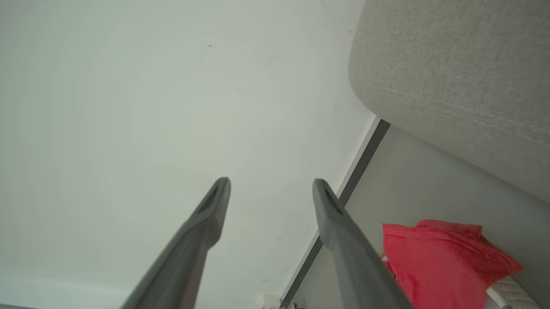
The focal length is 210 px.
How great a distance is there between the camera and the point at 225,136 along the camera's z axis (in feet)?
2.148

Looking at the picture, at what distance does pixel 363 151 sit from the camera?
2.368 ft

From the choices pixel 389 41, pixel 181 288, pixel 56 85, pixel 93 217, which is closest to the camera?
pixel 181 288

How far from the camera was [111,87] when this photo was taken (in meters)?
0.553

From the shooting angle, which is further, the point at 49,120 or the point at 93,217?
the point at 93,217

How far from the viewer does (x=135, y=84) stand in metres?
0.558

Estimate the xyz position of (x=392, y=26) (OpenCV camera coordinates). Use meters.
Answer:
(0.144, -0.175, 0.245)

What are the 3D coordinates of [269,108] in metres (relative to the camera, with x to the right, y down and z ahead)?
(-0.014, -0.186, 0.630)

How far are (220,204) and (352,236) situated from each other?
0.180 feet

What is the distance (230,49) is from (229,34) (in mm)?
33

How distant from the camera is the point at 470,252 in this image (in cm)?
27.9

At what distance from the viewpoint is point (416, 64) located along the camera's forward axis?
0.216 m

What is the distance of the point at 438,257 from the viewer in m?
0.316

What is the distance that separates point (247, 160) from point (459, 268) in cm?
57.4

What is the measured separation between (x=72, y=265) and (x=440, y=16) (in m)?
1.291

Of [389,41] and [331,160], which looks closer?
[389,41]

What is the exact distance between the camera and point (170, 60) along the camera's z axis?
1.777 feet

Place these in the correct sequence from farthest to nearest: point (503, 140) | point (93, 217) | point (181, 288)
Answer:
point (93, 217) → point (503, 140) → point (181, 288)

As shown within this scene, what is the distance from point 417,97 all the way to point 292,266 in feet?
3.041

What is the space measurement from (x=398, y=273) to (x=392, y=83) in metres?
0.354

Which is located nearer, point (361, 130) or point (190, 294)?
point (190, 294)

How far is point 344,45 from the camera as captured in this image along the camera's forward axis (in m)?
0.571

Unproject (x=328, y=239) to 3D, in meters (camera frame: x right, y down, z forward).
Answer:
(0.022, 0.028, 0.085)
